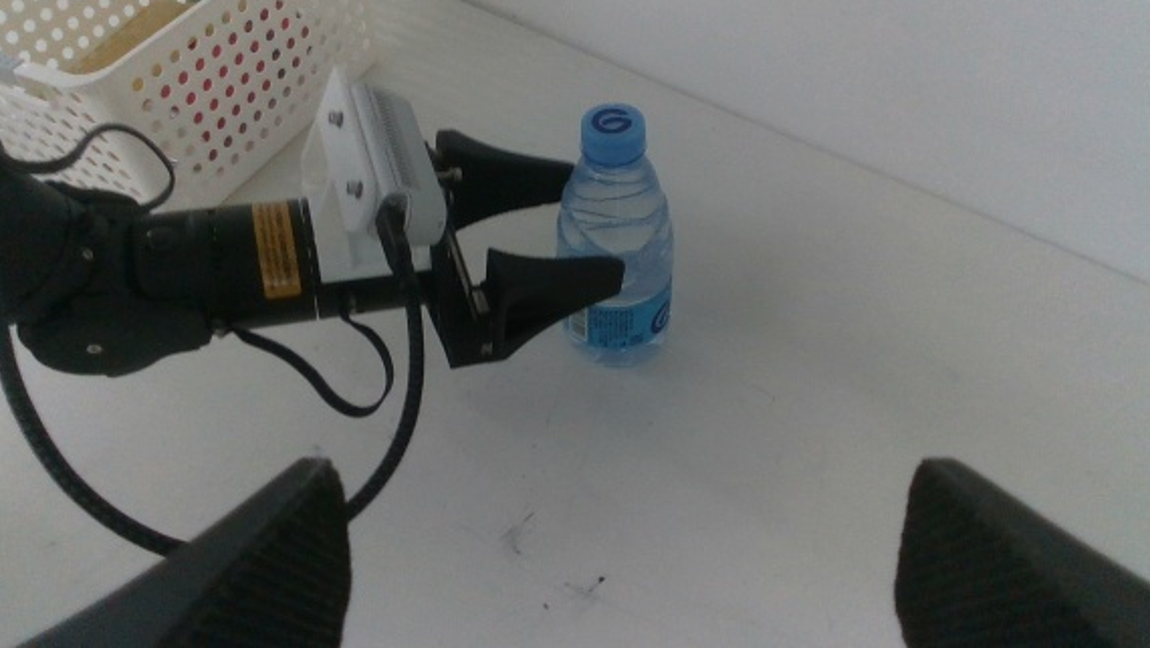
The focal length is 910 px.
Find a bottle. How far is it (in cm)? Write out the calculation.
Location: (612, 221)
Edges: (557, 235), (670, 235)
Size in pixels = 670 − 557 = 113 px
Physical size ≈ 5.9 cm
Depth = focal length × physical size ÷ size in pixels = 910 × 5.9 ÷ 113 = 47.5 cm
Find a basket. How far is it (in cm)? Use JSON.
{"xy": [168, 29], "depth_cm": 52.6}
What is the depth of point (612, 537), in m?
0.485
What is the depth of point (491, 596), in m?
0.466
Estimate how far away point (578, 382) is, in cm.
55.1
